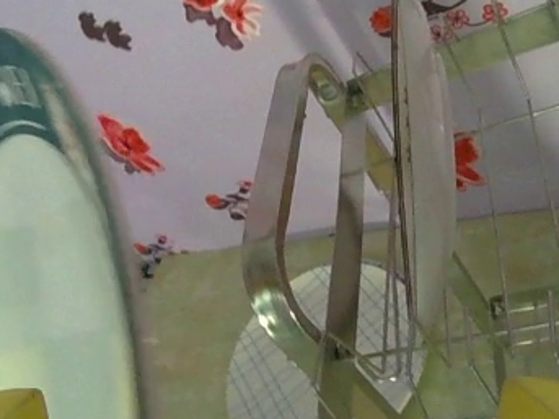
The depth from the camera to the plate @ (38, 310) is 7.4 in.
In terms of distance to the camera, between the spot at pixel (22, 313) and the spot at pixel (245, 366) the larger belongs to the spot at pixel (245, 366).
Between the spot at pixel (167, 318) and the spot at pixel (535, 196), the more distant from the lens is the spot at pixel (167, 318).
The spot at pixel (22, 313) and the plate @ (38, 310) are 0.4 in apart.
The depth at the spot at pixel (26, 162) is 7.0 in.
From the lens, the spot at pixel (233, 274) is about 37.2 in away.
